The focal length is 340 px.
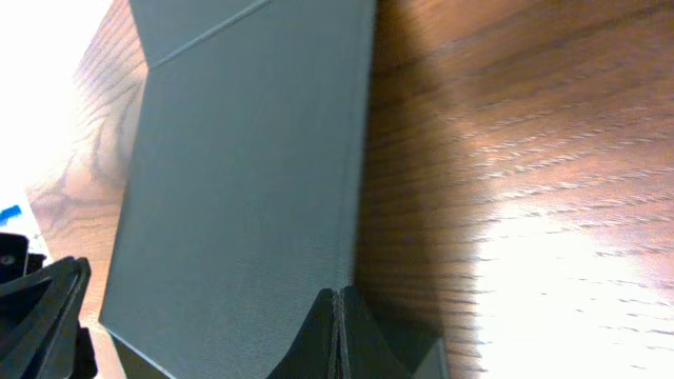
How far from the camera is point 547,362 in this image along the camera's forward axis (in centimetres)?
13.1

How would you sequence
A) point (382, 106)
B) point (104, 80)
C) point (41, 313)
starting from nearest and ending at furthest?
1. point (382, 106)
2. point (41, 313)
3. point (104, 80)

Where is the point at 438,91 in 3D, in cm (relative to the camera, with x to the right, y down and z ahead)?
(3.9, -3.6, 12.8)

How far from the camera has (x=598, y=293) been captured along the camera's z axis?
0.114 metres

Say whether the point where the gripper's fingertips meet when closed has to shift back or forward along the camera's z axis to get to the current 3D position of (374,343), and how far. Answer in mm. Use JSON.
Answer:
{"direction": "back", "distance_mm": 30}

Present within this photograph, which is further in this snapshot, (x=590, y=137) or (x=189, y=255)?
(x=189, y=255)

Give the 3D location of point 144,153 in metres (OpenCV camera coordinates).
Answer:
(-0.133, -0.024, 0.238)

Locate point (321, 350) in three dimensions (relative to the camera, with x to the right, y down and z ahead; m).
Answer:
(-0.002, 0.030, 0.063)

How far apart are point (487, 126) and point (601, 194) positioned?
0.133 ft

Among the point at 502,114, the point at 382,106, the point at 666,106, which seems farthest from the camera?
the point at 382,106

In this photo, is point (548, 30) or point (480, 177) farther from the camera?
point (480, 177)

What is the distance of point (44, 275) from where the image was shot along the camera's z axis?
0.211 metres

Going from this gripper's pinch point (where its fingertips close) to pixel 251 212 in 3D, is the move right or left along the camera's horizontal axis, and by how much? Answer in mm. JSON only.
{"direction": "left", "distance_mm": 39}

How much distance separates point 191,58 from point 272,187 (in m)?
0.114

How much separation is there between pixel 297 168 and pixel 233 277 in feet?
0.203

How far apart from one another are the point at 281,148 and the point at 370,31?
62 millimetres

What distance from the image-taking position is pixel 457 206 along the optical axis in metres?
0.136

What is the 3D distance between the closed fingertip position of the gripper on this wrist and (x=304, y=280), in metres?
0.043

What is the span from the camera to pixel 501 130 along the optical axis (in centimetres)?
11.8

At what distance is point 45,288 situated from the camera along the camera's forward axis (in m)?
0.210

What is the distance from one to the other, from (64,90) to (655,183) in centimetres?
51.2

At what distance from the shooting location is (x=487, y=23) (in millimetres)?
112

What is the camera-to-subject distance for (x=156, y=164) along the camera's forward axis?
226mm

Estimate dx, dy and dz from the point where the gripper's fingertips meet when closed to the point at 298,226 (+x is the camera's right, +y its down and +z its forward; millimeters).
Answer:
(-15, -18, 49)

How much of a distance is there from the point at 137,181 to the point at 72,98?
234mm

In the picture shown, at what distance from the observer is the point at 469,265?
14.0 centimetres
